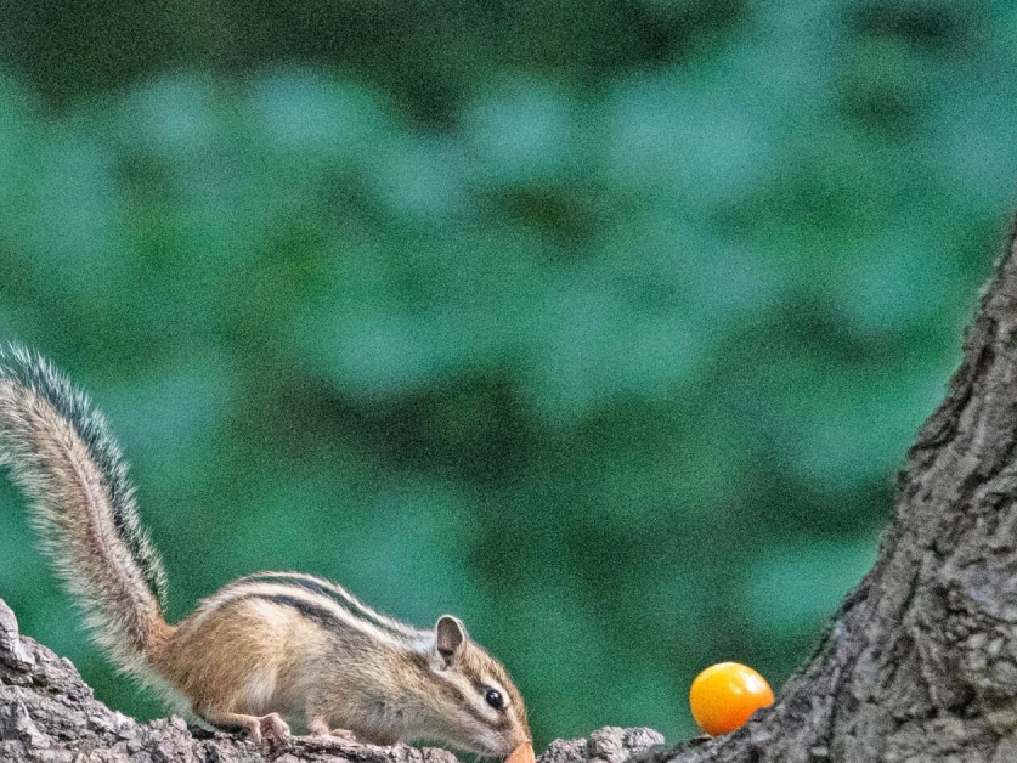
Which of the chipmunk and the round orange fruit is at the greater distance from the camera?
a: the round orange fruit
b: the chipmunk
b
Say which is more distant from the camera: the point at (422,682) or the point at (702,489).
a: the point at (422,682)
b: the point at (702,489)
b
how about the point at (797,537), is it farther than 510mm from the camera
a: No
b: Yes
b
